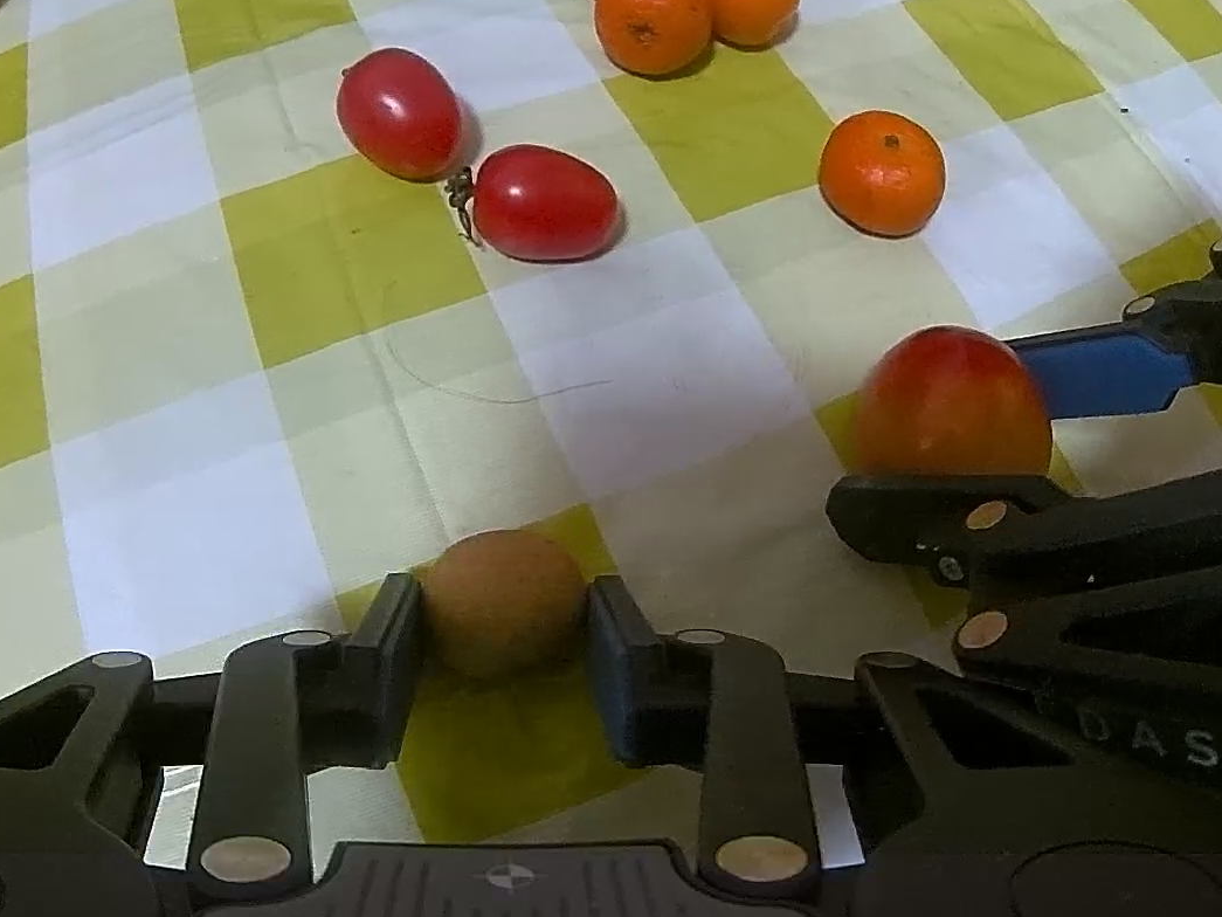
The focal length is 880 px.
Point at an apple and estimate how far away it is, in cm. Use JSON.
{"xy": [950, 404], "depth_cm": 15.0}
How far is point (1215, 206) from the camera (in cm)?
21.4
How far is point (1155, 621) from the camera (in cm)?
8.0
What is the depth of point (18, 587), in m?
0.17
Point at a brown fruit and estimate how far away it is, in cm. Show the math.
Pixel: (501, 593)
Edge pixels: (486, 532), (524, 668)
Apparent size = √((524 − 486)² + (668 − 532)²) = 141 px
Real size ≈ 2.4 cm
Distance = focal length × real size / apparent size = 880 × 2.4 / 141 = 15.0 cm
